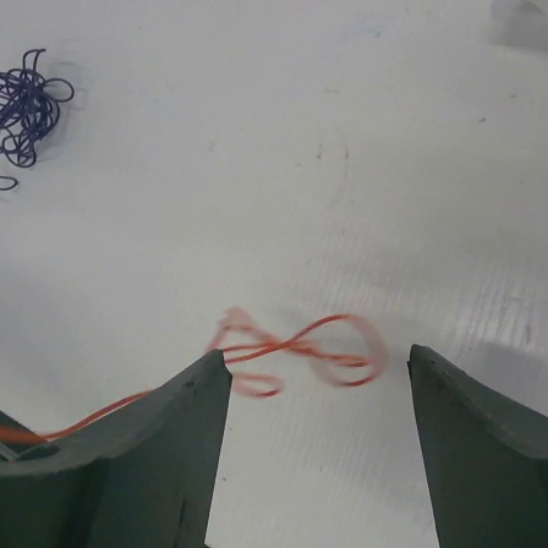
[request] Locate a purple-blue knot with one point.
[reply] (16, 103)
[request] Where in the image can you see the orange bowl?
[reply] Not in the image.
